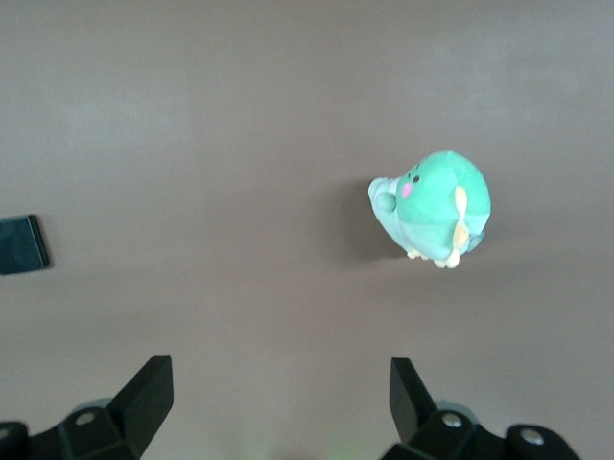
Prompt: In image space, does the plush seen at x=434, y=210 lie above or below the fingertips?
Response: above

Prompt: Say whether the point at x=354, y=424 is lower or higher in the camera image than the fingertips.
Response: lower

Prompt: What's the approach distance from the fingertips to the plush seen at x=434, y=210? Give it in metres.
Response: 0.242 metres

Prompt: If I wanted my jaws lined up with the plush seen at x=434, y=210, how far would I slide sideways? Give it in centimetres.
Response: right by 14.7 centimetres

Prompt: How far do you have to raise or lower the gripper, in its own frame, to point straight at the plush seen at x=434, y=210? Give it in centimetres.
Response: up by 5.5 centimetres

